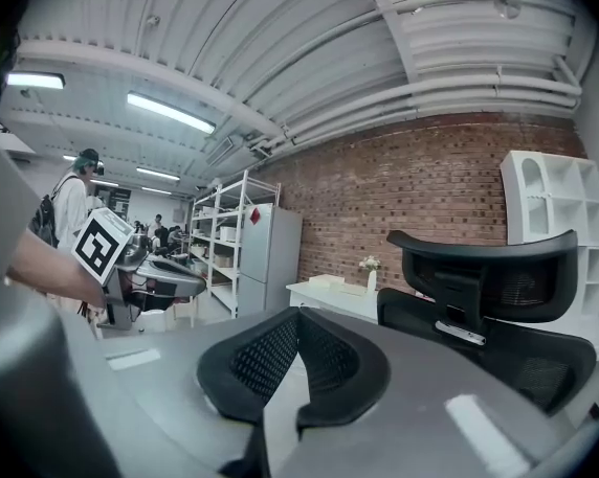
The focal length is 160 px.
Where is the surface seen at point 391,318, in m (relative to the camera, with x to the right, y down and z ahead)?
(0.243, 0.215, 0.365)

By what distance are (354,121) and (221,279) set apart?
3207 millimetres

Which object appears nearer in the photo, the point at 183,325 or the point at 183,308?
the point at 183,325

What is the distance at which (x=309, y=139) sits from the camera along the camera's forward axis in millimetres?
1877

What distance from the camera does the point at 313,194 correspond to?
6.707 ft

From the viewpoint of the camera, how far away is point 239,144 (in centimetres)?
242.0

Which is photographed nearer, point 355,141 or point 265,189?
point 355,141

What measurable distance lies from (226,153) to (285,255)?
2353mm

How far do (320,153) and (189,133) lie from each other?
8.524 feet

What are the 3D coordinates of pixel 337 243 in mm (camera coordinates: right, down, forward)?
(435, 49, 1774)

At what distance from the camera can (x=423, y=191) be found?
3.945 feet

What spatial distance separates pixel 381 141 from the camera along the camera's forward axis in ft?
4.80

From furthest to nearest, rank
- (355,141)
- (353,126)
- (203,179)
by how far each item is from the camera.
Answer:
(203,179) → (355,141) → (353,126)

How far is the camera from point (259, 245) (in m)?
1.72

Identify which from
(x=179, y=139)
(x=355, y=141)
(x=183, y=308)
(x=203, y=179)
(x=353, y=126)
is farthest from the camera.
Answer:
(x=203, y=179)

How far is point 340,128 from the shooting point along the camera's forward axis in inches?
63.03

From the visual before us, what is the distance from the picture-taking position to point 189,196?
5216 mm

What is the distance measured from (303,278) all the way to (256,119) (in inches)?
91.39

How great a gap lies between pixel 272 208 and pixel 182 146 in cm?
309.8

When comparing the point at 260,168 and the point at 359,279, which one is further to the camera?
the point at 260,168

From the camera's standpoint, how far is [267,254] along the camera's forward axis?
164.9 centimetres

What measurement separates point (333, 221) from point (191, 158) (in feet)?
12.91

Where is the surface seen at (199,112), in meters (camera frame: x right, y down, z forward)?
(-1.568, -1.951, 1.799)
